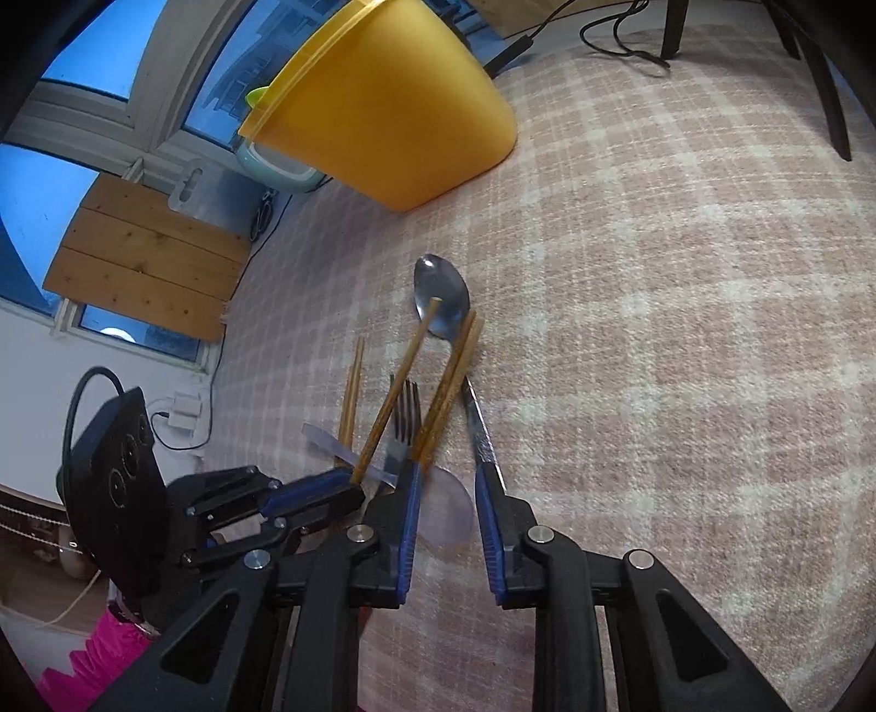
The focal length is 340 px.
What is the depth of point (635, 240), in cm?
12.5
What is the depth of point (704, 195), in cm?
10.3
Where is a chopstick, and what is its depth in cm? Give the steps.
Position in the image: (418, 337)
Edges: (354, 483), (435, 297)
Size in pixels = sqrt((435 - 354)^2 + (483 - 297)^2) = 203 px
Physical size: about 11.3 cm
Distance from the camera = focal length * physical size / size in pixels = 340 * 11.3 / 203 = 18.9 cm
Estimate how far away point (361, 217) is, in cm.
28.8
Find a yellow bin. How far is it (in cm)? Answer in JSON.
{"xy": [381, 102], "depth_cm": 13.4}
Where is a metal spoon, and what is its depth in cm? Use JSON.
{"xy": [436, 277], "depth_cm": 18.1}
